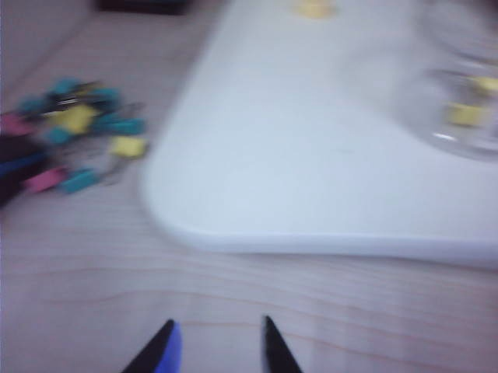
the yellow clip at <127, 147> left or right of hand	left
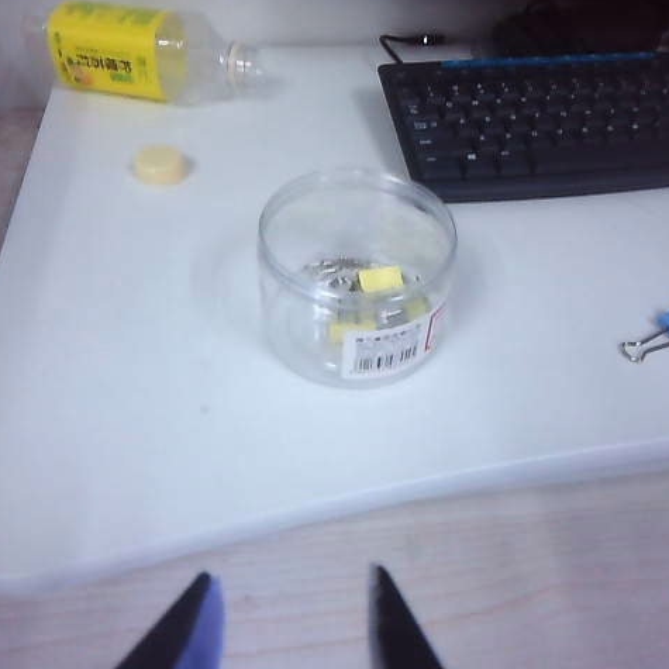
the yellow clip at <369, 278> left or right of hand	right
